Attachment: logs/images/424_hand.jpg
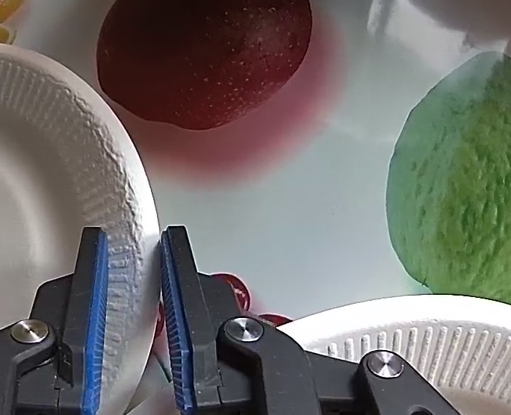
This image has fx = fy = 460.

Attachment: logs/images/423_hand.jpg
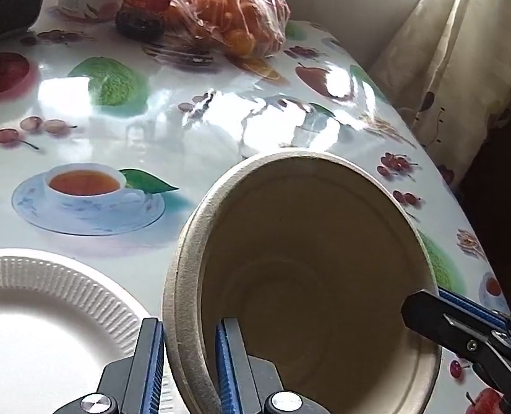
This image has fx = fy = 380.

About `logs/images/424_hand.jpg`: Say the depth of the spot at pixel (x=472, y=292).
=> 5.0 inches
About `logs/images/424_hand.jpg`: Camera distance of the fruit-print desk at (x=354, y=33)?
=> 6.2 inches
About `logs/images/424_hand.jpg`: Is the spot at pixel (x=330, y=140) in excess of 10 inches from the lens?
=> no
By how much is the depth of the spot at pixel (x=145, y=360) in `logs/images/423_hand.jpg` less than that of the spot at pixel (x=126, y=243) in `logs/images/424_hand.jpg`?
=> 1.2 inches
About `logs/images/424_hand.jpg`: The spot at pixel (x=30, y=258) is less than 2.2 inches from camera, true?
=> no
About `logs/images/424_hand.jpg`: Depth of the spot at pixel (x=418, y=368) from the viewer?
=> 4.4 inches
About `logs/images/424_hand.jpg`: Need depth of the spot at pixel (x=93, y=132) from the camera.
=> 5.2 inches
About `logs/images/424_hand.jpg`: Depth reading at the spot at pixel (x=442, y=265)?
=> 5.1 inches
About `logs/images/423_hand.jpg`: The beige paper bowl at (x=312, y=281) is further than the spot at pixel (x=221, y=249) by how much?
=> 1.2 inches
